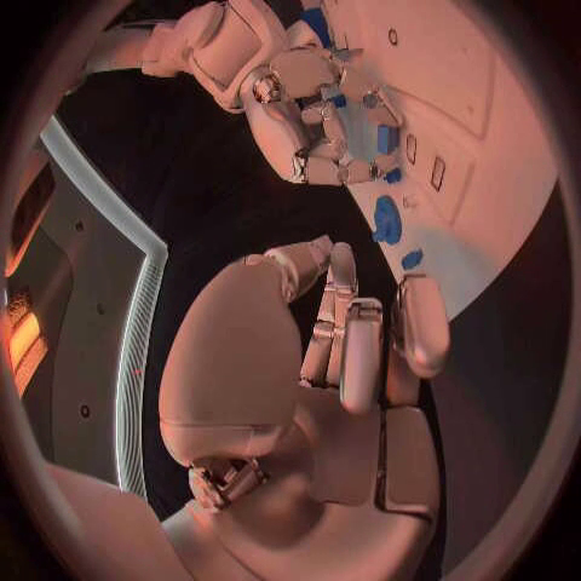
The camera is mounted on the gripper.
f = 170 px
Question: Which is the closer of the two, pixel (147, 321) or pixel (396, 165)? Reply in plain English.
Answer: Pixel (396, 165) is closest.

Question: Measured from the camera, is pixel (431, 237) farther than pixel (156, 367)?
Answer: No.

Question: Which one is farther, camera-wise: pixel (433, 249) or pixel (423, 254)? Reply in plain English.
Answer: Probably pixel (423, 254).

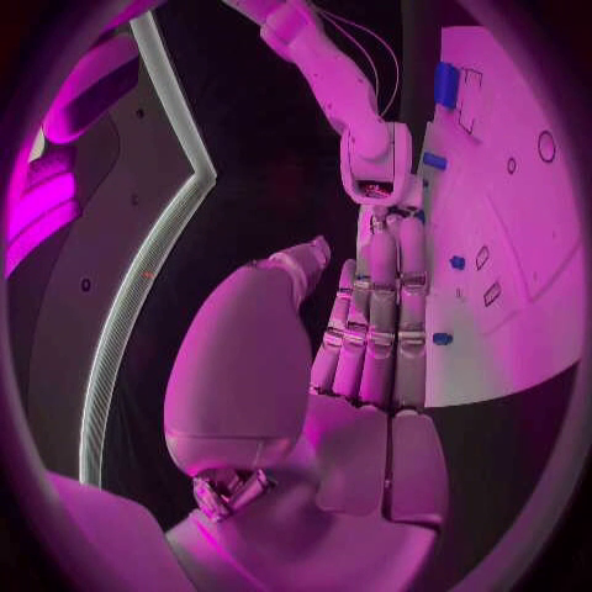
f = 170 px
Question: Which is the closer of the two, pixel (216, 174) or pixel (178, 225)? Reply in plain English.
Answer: Pixel (178, 225) is closest.

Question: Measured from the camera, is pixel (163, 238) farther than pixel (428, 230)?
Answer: Yes.

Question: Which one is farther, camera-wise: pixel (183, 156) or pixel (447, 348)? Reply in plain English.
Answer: Probably pixel (183, 156).

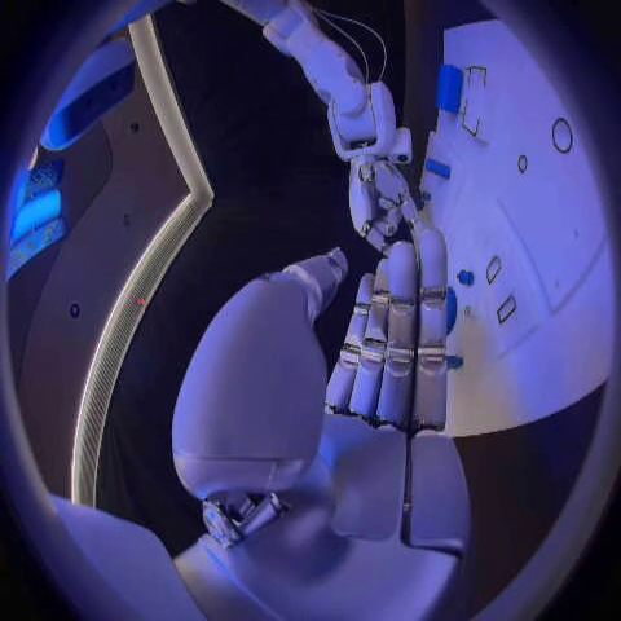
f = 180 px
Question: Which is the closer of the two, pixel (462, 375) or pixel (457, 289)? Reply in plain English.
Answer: Pixel (462, 375) is closest.

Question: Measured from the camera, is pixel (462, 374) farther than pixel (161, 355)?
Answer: No.

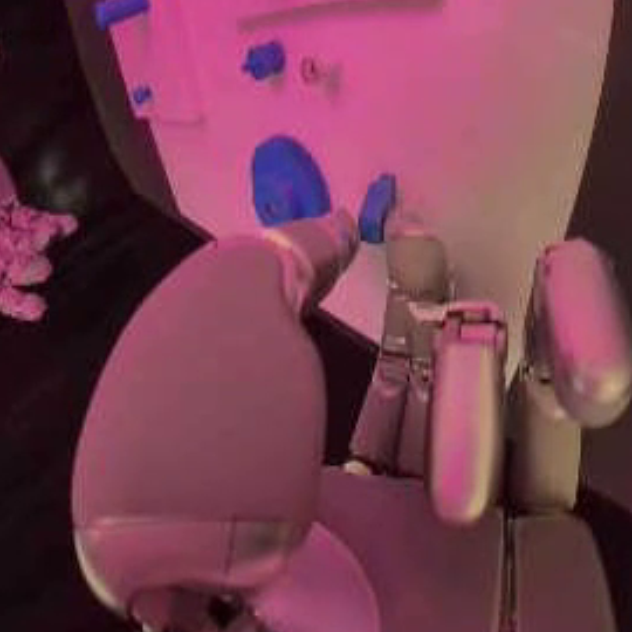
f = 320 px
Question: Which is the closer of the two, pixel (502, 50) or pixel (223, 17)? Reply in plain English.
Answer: Pixel (502, 50) is closest.

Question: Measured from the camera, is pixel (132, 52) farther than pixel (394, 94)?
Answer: Yes.

